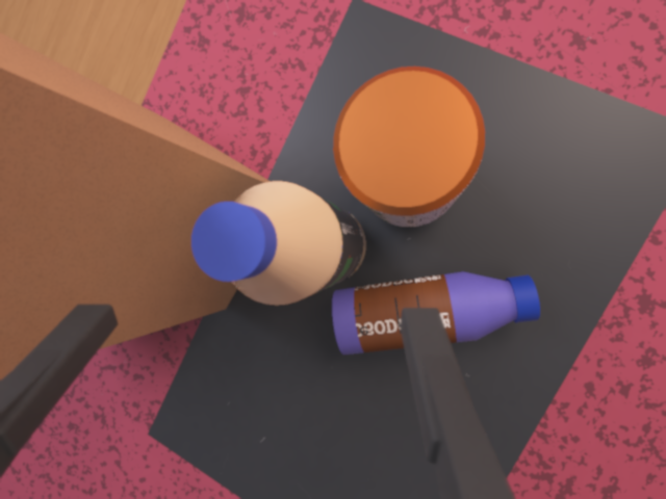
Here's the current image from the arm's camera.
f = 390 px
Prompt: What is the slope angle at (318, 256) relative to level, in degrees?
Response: 62

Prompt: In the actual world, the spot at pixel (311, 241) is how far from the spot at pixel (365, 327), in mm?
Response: 103

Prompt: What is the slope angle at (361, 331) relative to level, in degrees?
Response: 11

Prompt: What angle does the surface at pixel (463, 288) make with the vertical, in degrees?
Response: 51

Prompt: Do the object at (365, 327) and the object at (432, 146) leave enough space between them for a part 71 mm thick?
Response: No

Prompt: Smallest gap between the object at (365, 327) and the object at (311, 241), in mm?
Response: 4

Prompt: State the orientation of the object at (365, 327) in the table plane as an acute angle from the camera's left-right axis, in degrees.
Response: 9

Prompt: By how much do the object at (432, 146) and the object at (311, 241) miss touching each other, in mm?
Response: 14

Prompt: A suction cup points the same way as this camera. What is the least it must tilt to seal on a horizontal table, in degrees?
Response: 12

